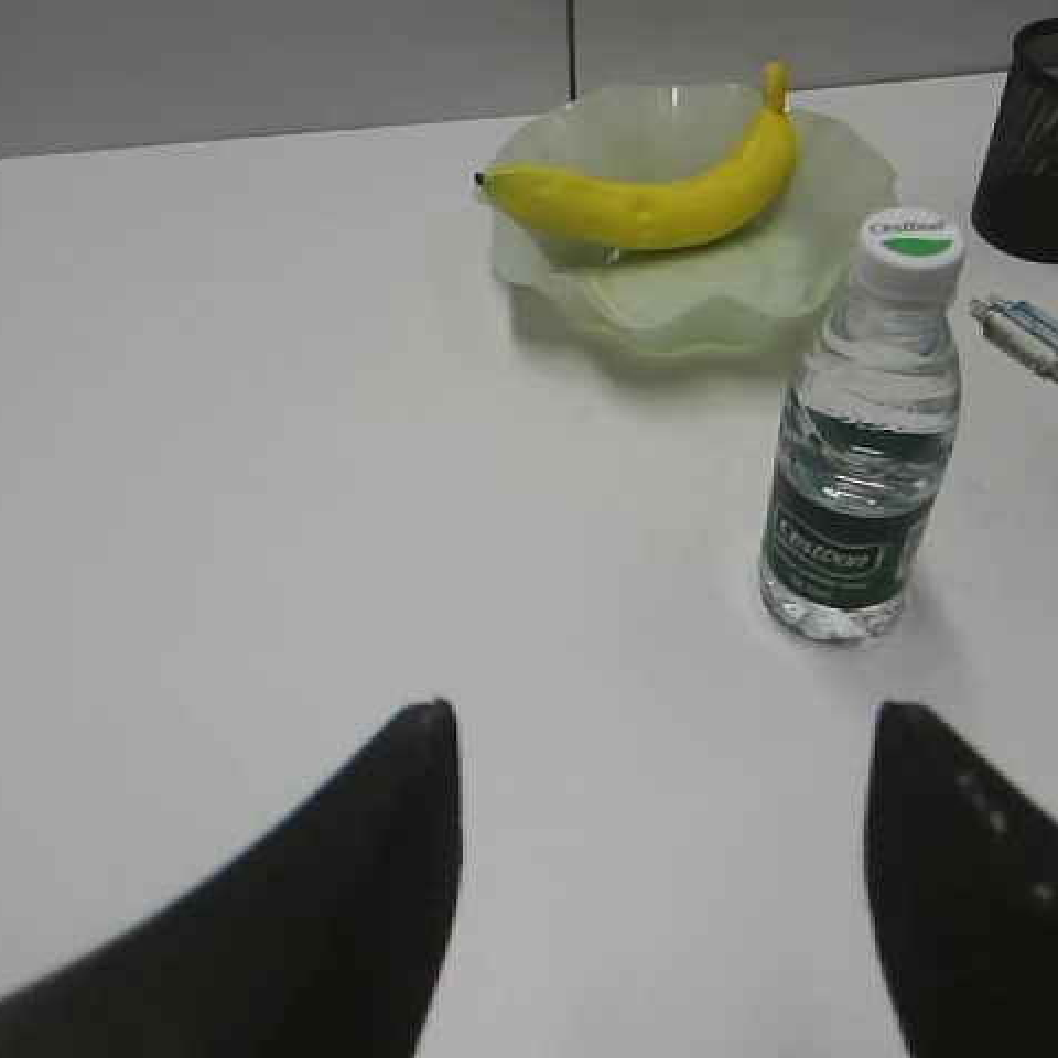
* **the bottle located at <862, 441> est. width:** 2.2 in
